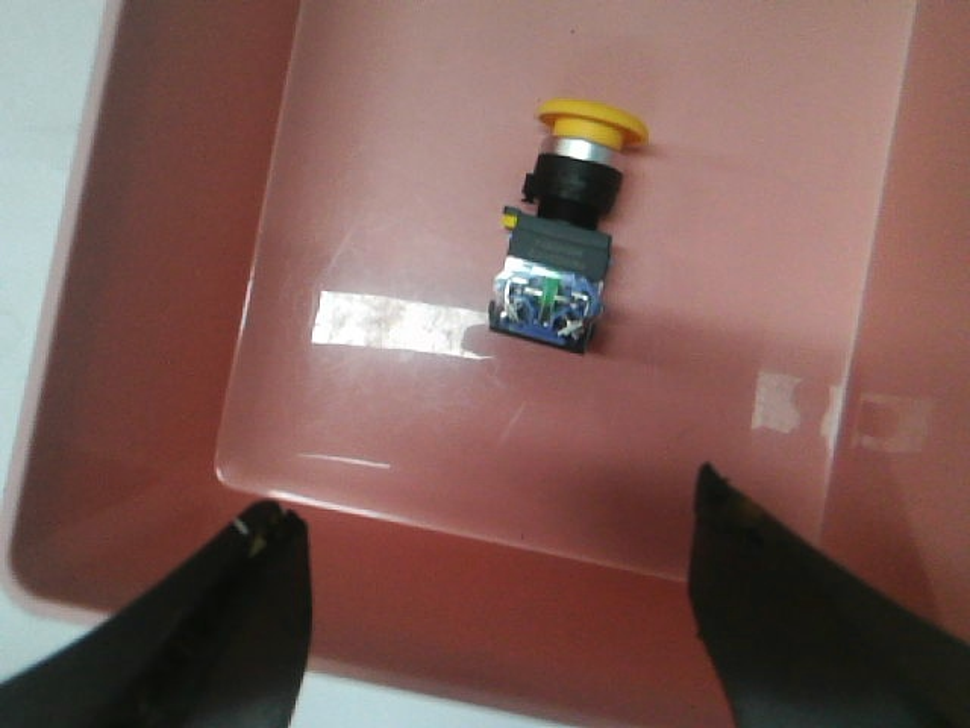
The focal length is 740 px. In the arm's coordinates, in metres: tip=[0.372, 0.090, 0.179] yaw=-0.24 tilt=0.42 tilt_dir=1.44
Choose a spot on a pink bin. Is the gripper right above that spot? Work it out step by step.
Pink bin: pixel (167, 304)
Going straight down, the gripper lands at: (516, 461)
Error right in the image ≈ -0.105 m
Error up in the image ≈ 0.054 m
Image right, in the arm's axes = (cos(yaw), sin(yaw)) = (cos(-0.24), sin(-0.24)) = (0.971, -0.238)
Image up, in the arm's axes = (-sin(yaw), cos(yaw)) = (0.238, 0.971)
Move = error right × image right + error up × image up = -0.105 × (0.971, -0.238) + 0.054 × (0.238, 0.971) = (-0.089, 0.077) m
New position = tip + move = (0.372, 0.090) + (-0.089, 0.077) = (0.283, 0.167) m
Distance to move = √((-0.089)² + 0.077²) = 0.118 m
Lined up (within 0.02 m)? 0.118 ≥ 0.02, so no
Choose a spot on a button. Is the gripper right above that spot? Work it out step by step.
Button: pixel (561, 228)
Going straight down, the gripper lands at: (516, 461)
Error right in the image ≈ 0.017 m
Error up in the image ≈ 0.077 m
Image right, in the arm's axes = (cos(yaw), sin(yaw)) = (cos(-0.24), sin(-0.24)) = (0.971, -0.238)
Image up, in the arm's axes = (-sin(yaw), cos(yaw)) = (0.238, 0.971)
Move = error right × image right + error up × image up = 0.017 × (0.971, -0.238) + 0.077 × (0.238, 0.971) = (0.035, 0.071) m
New position = tip + move = (0.372, 0.090) + (0.035, 0.071) = (0.407, 0.161) m
Distance to move = √(0.035² + 0.071²) = 0.079 m
Lined up (within 0.02 m)? 0.079 ≥ 0.02, so no
